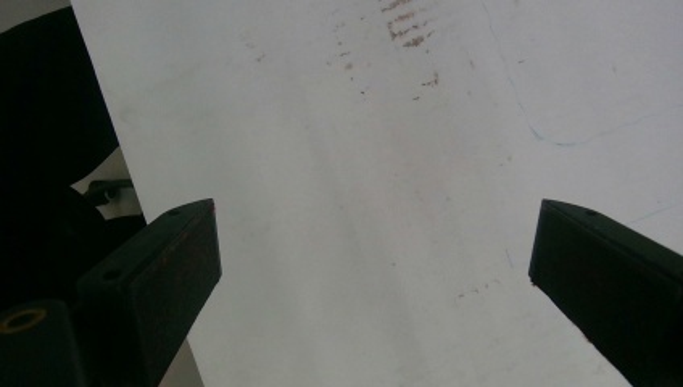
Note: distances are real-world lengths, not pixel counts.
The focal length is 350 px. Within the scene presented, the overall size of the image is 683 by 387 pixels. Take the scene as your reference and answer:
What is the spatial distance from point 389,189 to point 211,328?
172mm

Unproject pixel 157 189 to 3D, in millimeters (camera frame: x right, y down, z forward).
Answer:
(-140, -3, 266)

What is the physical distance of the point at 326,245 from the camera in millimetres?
269

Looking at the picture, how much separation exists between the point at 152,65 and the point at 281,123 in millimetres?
109

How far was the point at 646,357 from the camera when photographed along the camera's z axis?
6.5cm

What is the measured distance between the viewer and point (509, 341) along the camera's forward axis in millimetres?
270

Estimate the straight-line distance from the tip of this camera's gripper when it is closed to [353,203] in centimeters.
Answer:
15.7

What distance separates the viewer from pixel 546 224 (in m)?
0.090

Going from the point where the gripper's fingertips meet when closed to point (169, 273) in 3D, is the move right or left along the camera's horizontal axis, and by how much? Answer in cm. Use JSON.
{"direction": "left", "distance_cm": 4.3}

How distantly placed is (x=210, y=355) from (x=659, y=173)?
38.0 cm

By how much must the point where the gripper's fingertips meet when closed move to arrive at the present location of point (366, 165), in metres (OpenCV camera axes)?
(0.011, -0.028, 0.158)

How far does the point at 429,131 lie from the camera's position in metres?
0.272

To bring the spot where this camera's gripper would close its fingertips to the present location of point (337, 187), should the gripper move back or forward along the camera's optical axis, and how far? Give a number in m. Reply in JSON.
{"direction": "forward", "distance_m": 0.157}

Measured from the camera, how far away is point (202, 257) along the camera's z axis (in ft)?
0.281

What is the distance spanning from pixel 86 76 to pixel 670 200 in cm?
62.6

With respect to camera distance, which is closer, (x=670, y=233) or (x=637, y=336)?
(x=637, y=336)

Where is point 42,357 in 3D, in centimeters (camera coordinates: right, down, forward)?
(-4.0, 2.2, 4.7)

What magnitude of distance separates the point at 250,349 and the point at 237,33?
9.56 inches

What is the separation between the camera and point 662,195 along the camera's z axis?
0.277 metres

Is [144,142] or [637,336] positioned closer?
[637,336]

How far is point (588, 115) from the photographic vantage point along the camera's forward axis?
0.276 meters

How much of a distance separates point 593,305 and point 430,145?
0.205 m

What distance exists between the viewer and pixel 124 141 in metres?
0.266

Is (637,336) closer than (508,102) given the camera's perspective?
Yes

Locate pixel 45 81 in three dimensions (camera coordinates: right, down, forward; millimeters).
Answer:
(-354, -134, 417)
